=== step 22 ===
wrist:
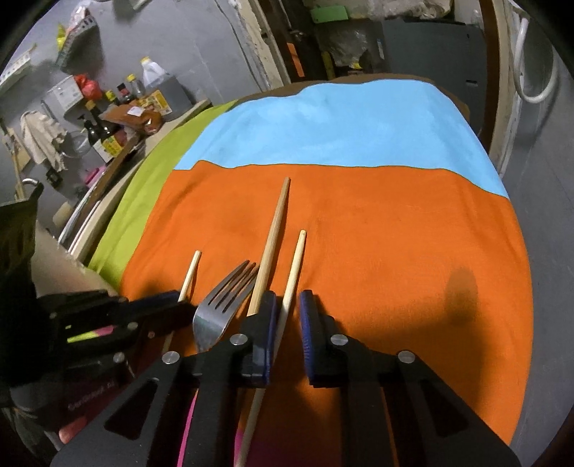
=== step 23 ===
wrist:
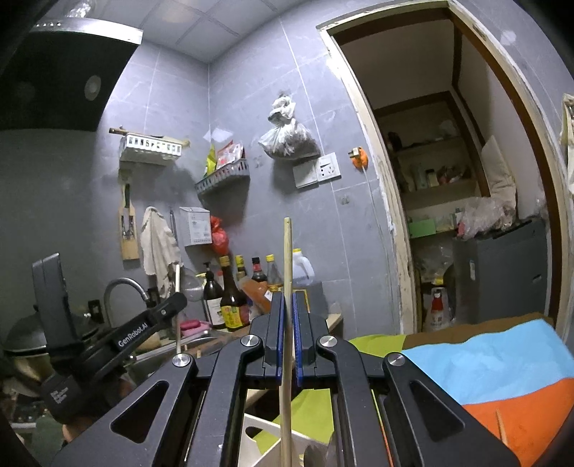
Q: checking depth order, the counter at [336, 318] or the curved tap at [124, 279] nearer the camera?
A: The curved tap.
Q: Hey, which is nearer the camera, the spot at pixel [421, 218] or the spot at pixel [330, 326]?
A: The spot at pixel [330, 326].
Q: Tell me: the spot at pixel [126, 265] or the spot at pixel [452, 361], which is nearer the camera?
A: The spot at pixel [452, 361].
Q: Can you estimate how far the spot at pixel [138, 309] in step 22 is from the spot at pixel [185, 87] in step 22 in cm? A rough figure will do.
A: About 73 cm.
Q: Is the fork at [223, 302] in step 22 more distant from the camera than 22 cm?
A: No.
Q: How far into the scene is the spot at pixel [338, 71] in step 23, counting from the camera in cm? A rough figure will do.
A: About 66 cm.
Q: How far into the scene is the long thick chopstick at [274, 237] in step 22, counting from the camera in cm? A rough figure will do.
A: About 15 cm.
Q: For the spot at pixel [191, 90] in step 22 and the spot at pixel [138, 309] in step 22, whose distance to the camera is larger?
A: The spot at pixel [191, 90] in step 22.
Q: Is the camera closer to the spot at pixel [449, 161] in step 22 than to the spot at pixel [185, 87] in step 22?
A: Yes.
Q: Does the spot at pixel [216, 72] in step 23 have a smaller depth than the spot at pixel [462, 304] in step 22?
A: No.
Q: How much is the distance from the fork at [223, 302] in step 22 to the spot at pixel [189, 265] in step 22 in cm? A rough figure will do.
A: About 6 cm.
